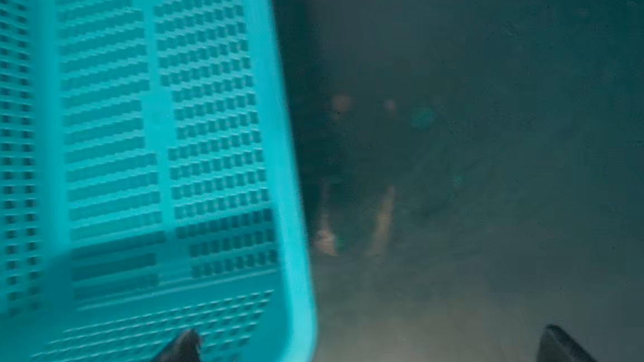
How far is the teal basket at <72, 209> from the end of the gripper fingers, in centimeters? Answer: 31.6 centimeters.
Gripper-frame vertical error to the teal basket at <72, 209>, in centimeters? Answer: 9.9 centimeters down.
